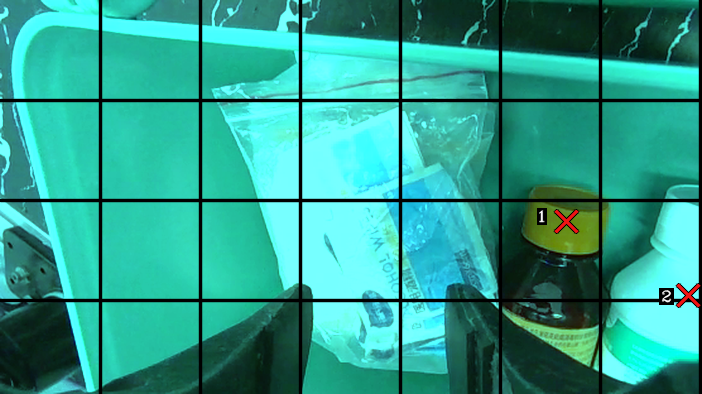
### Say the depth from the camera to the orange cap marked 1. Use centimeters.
16.7 cm

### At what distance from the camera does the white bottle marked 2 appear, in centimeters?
15.4 cm

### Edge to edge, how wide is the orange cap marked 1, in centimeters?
2.7 cm

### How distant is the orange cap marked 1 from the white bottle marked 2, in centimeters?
4.4 cm

